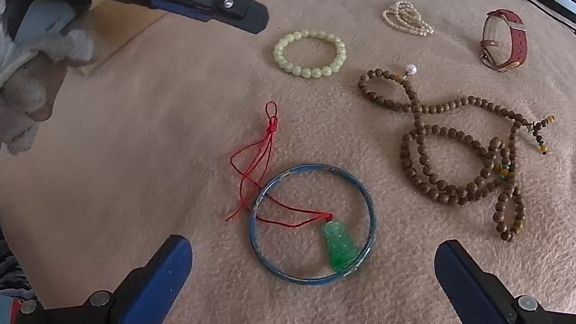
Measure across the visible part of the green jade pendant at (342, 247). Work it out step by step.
Actual size ~ 2.7 cm
Endpoints: (334, 219), (348, 268)
Size in the image = sqrt((348 - 334)**2 + (268 - 219)**2) = 51 px
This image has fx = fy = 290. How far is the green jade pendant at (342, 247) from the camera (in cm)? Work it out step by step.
Distance = focal length * actual size / size in the image = 290 * 2.7 / 51 = 15.4 cm
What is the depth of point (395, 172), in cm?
17.4
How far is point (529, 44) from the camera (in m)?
0.256
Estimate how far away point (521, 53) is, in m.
0.194
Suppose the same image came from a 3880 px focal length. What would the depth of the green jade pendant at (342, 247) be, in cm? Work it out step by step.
Distance = focal length * actual size / size in the image = 3880 * 2.7 / 51 = 205.4 cm
